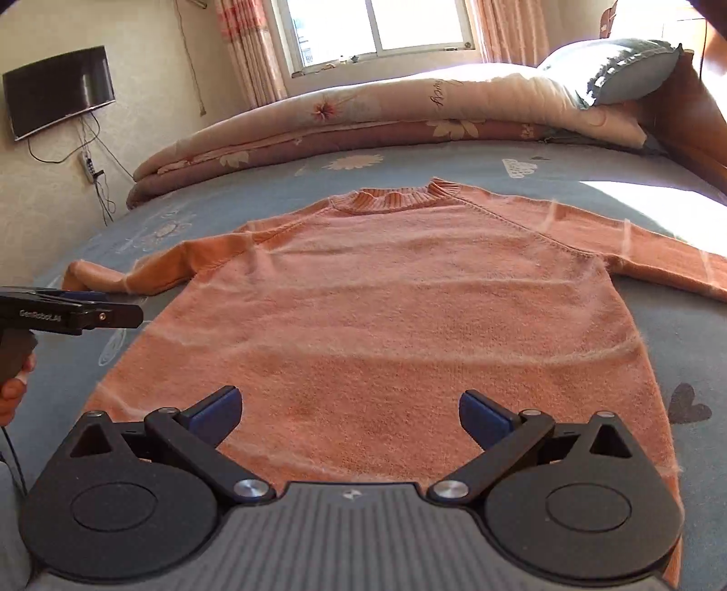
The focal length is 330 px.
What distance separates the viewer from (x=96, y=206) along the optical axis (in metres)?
1.49

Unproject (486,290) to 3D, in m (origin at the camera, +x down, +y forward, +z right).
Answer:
(-0.018, 0.263, 0.110)

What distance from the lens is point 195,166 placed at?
1102 millimetres

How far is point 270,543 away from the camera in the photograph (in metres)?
0.04

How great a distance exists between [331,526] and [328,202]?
1.680 feet

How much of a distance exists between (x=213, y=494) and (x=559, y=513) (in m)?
0.07

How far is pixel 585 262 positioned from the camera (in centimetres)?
25.3

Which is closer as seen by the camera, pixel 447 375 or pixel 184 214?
pixel 447 375

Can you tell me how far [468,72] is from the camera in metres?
0.73

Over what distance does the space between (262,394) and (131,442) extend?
6.15 inches

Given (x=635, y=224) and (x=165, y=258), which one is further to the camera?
(x=165, y=258)

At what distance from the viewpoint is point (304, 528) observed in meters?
0.05

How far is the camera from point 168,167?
1.16 metres

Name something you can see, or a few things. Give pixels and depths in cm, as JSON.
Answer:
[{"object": "orange sweater", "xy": [386, 318], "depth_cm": 26.6}]

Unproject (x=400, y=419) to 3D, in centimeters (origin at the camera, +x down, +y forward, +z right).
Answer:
(6.3, 19.1, 2.9)

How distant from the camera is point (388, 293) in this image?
0.952 ft

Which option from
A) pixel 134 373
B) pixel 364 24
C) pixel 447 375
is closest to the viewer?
pixel 447 375

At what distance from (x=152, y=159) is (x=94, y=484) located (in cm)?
156.9
